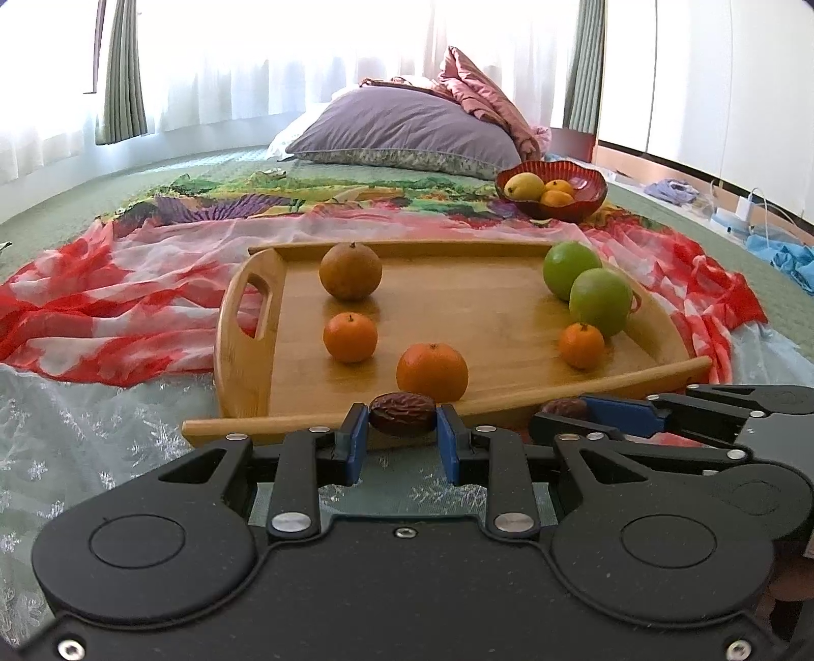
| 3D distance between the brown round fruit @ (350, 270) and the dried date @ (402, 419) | 6.7 in |
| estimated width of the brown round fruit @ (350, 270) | 2.0 in |
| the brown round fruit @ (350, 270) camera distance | 11.6 in |
